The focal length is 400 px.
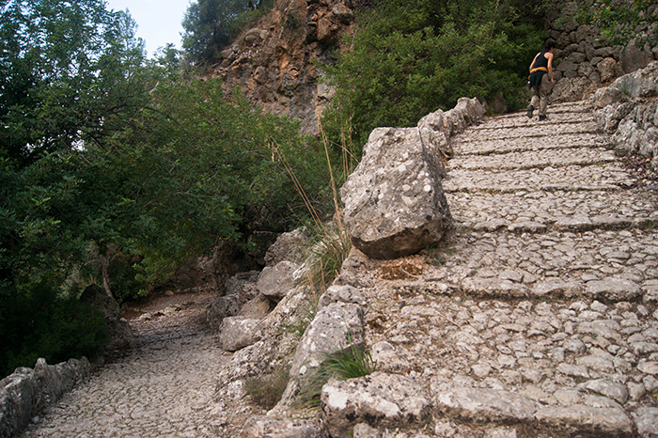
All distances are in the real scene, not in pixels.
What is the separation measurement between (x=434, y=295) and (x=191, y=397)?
288cm

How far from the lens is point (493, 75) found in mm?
10836

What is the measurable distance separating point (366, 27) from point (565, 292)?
1174 centimetres

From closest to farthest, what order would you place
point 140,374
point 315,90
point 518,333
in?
point 518,333 < point 140,374 < point 315,90

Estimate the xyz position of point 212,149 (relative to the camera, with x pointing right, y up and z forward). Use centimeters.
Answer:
(-218, 130, 760)

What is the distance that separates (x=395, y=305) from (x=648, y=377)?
1.47m

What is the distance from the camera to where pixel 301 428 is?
202 centimetres

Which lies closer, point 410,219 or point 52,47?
point 410,219

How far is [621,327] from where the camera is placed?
242 cm

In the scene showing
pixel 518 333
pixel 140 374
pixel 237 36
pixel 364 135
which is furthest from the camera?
pixel 237 36

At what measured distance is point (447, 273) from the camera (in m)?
3.21

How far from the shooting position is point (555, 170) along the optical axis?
551cm

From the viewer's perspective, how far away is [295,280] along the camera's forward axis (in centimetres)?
456

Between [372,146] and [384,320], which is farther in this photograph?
[372,146]

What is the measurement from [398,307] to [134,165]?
16.0ft

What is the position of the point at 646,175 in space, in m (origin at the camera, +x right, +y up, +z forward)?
(3.73, 0.51, 4.75)

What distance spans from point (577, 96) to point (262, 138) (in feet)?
35.7

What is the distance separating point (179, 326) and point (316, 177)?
4.80 m

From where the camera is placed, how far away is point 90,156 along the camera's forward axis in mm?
5559

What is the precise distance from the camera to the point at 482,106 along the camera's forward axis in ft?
35.3

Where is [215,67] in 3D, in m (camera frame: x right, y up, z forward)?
(-5.50, 7.37, 19.61)

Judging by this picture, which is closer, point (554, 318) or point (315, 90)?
point (554, 318)

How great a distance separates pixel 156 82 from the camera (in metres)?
7.48
